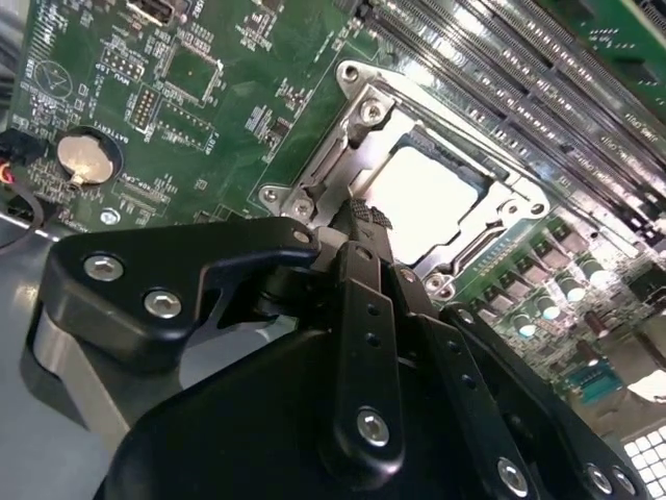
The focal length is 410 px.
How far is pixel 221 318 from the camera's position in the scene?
0.101 m

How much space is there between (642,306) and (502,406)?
0.151m

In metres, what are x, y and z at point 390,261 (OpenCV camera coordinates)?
(0.019, 0.004, 0.129)

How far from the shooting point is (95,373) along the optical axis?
6.5 cm

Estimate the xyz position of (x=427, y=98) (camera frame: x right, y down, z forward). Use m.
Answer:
(0.033, -0.052, 0.142)

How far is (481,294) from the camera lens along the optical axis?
0.197 meters

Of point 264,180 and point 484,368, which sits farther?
point 264,180

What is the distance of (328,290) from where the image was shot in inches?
4.29

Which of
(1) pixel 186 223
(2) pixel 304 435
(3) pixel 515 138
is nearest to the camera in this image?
(2) pixel 304 435

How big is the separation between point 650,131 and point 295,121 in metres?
0.129

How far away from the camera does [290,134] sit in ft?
0.500

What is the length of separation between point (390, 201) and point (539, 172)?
0.194 ft

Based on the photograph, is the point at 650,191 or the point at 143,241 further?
the point at 650,191

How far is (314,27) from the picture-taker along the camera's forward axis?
13.2cm

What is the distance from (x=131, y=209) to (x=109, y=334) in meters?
0.120

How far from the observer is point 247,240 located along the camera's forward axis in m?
0.098

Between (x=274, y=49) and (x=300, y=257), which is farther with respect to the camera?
(x=274, y=49)

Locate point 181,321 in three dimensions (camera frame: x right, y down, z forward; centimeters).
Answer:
(-2.5, 1.2, 7.0)

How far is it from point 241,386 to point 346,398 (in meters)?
0.017

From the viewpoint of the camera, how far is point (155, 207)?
171 millimetres

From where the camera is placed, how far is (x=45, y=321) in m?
0.070

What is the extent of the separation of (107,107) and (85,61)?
0.052ft

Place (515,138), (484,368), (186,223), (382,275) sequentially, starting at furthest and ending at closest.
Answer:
(186,223) → (515,138) → (382,275) → (484,368)
